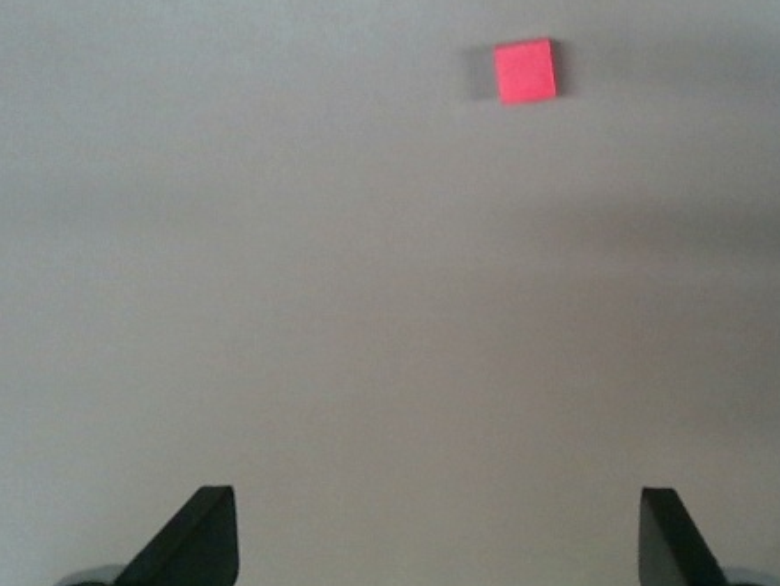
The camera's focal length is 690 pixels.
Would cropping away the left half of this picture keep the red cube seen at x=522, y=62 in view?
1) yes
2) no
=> 1
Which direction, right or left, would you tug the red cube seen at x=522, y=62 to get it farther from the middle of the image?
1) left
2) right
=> 2
